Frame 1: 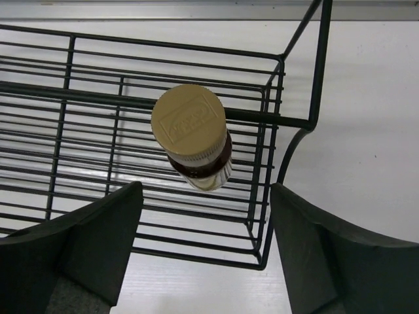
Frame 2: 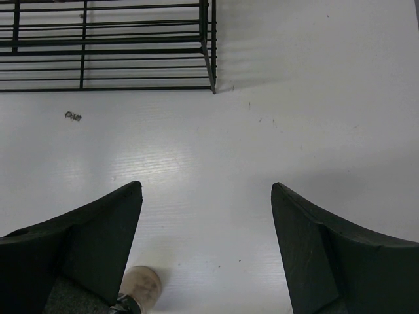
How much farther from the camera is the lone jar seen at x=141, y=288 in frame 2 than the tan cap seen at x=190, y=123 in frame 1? 260mm
